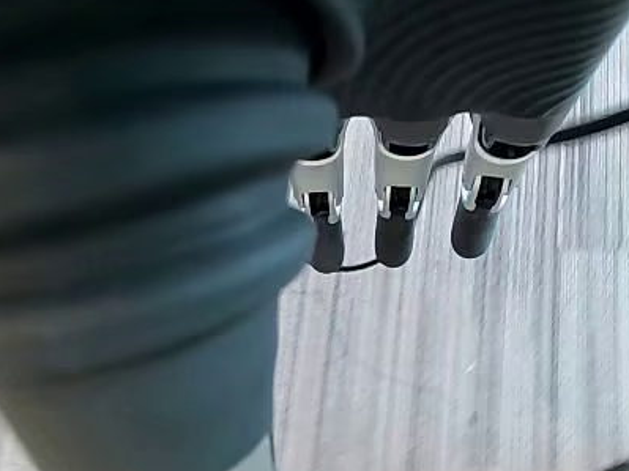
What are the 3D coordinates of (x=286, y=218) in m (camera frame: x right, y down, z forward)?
(-0.004, -0.002, 0.065)

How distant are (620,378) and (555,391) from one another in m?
0.069

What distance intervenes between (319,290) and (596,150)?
0.389 meters

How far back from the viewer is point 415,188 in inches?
6.46

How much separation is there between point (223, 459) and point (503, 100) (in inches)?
3.00

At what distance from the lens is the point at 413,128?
0.381ft

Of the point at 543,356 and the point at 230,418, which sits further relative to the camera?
the point at 543,356

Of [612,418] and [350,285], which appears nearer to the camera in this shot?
[612,418]

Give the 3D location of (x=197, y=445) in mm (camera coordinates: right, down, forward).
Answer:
(-15, 27, 61)

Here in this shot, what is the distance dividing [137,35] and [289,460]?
0.603 metres

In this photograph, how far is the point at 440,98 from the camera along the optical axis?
8.6cm

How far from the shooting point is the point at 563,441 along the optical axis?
18.64 inches

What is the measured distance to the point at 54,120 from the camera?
4.8 centimetres

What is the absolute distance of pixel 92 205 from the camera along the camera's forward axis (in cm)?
5.1

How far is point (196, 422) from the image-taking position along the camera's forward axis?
61mm

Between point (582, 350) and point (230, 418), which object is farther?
point (582, 350)

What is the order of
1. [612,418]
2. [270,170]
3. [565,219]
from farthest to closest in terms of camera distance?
[565,219]
[612,418]
[270,170]

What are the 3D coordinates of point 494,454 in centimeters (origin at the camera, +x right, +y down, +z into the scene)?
(20.1, 24.4, 49.1)

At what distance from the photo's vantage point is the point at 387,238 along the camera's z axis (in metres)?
0.194

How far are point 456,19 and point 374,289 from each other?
55.1 cm

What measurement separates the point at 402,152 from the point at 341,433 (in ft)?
1.625

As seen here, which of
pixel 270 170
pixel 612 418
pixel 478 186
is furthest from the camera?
pixel 612 418

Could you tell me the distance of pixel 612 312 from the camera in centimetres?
50.5
